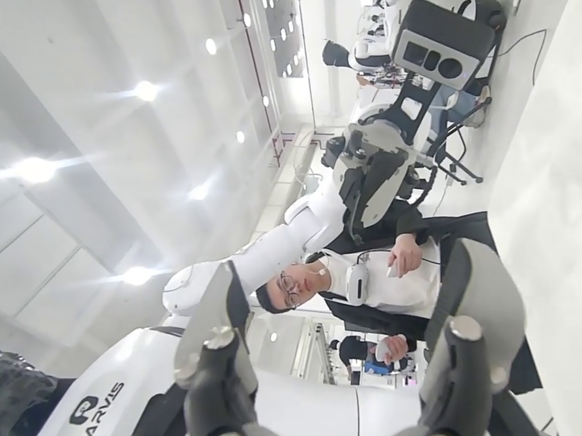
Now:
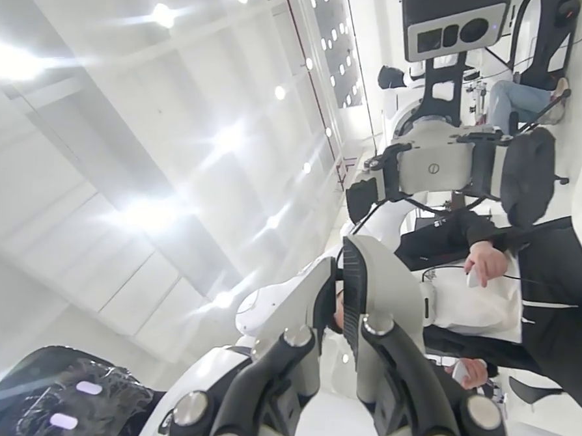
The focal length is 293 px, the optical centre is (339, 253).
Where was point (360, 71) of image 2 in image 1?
[303, 41]
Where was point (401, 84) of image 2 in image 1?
[346, 64]
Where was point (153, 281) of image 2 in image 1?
[40, 251]
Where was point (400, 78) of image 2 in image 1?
[345, 57]
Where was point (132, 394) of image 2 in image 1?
[29, 383]
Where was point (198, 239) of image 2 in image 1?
[104, 205]
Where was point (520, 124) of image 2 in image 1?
[448, 123]
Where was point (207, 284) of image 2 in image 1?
[114, 258]
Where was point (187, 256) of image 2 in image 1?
[89, 224]
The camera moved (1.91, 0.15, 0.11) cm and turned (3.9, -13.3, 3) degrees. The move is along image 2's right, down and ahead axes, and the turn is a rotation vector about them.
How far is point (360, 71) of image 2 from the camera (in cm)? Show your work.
Match in image 1: (303, 41)
Lens distortion: small
Without the rotation = (303, 41) rotated by (-3.9, 13.3, -3) degrees = (361, 71)
Disparity in x = 361 - 360 = 1 px, too small to triangulate
Depth by eye ≈ 602.2 cm
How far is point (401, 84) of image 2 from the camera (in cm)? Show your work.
Match in image 1: (346, 64)
Lens distortion: small
Without the rotation = (346, 64) rotated by (-3.9, 13.3, -3) degrees = (404, 84)
Disparity in x = 404 - 401 = 3 px, too small to triangulate
Depth by eye ≈ 265.0 cm
